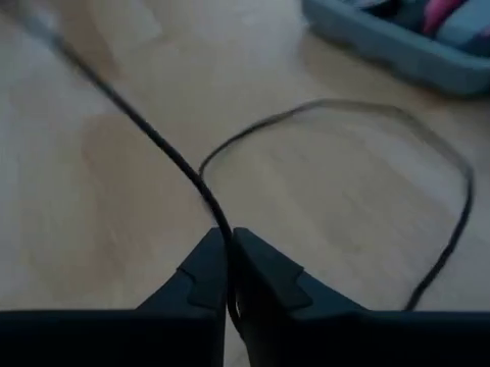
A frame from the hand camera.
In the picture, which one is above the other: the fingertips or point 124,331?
The fingertips.
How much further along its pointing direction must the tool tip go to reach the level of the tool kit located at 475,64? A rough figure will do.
Approx. 5 centimeters.
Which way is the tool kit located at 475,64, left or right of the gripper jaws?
Right.
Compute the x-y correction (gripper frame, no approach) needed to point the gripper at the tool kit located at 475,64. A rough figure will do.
10 centimeters right; 5 centimeters up.
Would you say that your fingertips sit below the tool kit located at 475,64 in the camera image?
Yes.
